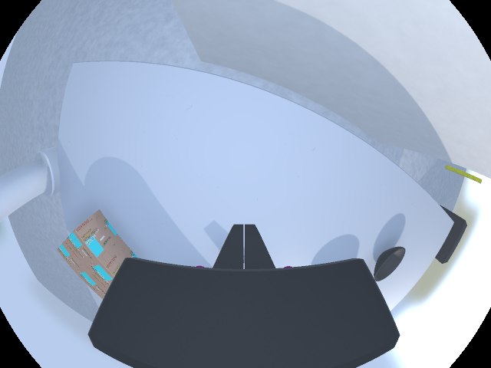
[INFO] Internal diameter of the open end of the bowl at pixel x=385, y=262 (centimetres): 9.4
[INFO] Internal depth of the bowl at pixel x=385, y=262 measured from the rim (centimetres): 3.2
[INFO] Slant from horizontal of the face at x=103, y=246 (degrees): 90
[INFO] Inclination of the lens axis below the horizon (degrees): 71
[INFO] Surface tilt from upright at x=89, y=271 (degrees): 90
